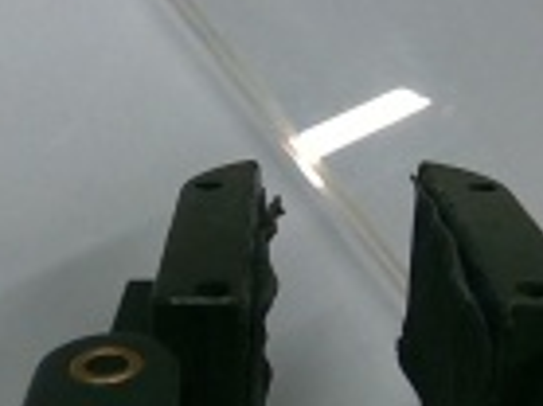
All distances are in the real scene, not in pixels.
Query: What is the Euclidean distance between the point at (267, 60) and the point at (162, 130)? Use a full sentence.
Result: Measured in 3D, the distance from the point at (267, 60) to the point at (162, 130) is 2.4 centimeters.
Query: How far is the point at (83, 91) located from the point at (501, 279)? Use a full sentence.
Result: Between the point at (83, 91) and the point at (501, 279), the distance is 8.1 centimeters.
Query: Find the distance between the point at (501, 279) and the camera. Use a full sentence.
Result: The distance between the lens and the point at (501, 279) is 8.2 centimeters.
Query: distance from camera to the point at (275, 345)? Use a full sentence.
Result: The range from the camera to the point at (275, 345) is 12.2 centimeters.
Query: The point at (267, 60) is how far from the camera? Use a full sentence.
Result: From the lens, the point at (267, 60) is about 14.9 centimeters away.
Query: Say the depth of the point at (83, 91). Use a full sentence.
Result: The point at (83, 91) lies at roughly 13.8 centimeters from the camera.
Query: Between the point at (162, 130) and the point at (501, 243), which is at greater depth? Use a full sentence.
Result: When the point at (162, 130) and the point at (501, 243) are compared by camera distance, the farther is the point at (162, 130).
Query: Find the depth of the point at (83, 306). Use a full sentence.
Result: The estimated depth of the point at (83, 306) from the camera is 12.0 centimeters.
